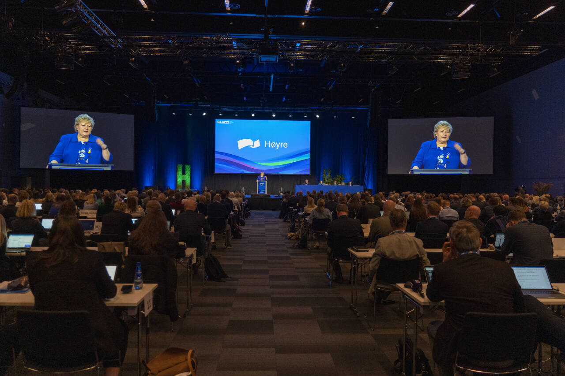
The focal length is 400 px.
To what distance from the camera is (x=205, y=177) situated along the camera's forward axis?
22.4 meters

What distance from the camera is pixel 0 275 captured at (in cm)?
411

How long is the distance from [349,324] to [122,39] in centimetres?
1022

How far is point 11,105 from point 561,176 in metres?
18.9

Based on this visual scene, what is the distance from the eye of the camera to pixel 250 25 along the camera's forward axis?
11.1 metres

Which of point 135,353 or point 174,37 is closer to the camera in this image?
point 135,353

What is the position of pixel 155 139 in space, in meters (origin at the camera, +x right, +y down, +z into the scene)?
(-6.67, -2.57, 20.91)

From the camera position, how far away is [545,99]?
1357cm

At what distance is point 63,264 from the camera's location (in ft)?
7.89

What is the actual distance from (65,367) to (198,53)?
10.8 metres

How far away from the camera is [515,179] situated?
15.5 metres

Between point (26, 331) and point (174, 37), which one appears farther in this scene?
point (174, 37)

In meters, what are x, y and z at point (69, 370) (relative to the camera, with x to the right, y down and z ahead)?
(-1.28, 1.10, 2.40)

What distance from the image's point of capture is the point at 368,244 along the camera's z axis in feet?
21.3

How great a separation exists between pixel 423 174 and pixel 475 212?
12.6 metres

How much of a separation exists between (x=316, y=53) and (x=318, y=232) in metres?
6.00

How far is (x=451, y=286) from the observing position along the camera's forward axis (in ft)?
8.46

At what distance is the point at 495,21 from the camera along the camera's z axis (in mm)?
10766

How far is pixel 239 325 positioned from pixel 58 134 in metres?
14.0

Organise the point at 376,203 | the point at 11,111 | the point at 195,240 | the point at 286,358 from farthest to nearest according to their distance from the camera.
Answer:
the point at 11,111, the point at 376,203, the point at 195,240, the point at 286,358

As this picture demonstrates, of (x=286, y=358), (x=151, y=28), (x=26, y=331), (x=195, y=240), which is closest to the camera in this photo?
(x=26, y=331)

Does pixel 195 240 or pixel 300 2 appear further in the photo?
pixel 300 2

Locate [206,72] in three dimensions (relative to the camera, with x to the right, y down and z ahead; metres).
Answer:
(-3.02, -4.57, 15.83)
